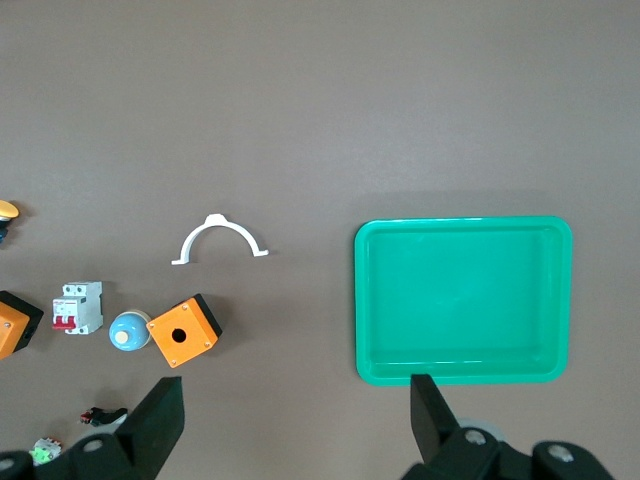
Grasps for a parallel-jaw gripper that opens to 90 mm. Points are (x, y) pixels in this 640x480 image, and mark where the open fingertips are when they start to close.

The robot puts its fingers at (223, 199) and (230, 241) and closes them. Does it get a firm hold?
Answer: Yes

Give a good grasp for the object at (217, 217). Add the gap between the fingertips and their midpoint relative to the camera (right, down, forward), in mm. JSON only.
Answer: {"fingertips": [[213, 208], [217, 232]], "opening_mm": 38, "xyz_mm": [-169, -34, 610]}

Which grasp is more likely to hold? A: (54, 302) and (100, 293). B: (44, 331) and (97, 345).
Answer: A

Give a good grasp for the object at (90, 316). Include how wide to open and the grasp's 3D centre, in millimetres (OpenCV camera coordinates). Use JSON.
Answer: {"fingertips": [[51, 297], [104, 312]], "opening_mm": 85, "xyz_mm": [-377, 98, 591]}

